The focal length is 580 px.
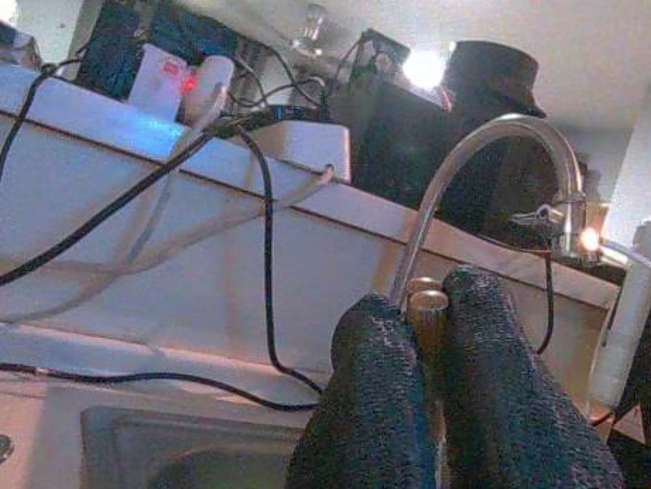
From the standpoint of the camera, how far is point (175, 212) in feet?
1.71

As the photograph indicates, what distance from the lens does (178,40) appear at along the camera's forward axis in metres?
0.55

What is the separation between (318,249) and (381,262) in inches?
3.09

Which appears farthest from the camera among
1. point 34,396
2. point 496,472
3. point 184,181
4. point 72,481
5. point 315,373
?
point 315,373

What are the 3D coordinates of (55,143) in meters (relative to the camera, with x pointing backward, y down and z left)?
(-0.473, -0.078, 0.209)

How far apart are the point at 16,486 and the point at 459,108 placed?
62.2 centimetres

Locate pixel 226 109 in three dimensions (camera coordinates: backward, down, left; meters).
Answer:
(-0.555, -0.125, 0.091)

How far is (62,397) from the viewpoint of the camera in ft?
1.53

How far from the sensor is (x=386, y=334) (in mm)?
80

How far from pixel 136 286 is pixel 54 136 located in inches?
5.48

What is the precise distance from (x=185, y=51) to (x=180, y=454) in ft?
1.17

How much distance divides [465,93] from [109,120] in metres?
0.46

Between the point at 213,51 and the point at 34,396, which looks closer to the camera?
the point at 34,396

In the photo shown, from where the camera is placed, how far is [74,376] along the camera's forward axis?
0.50 meters

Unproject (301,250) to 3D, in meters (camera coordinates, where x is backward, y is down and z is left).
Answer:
(-0.585, 0.007, 0.023)

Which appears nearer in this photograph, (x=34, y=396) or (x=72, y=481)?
(x=72, y=481)

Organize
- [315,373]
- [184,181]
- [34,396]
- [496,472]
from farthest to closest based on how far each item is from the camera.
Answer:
[315,373]
[184,181]
[34,396]
[496,472]

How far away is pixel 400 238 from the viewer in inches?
24.26

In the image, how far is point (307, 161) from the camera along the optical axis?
0.53 metres

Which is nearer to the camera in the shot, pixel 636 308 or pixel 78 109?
pixel 78 109

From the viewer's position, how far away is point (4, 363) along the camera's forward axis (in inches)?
18.14

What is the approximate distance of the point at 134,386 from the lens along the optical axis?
0.52m

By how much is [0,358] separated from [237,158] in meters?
0.25
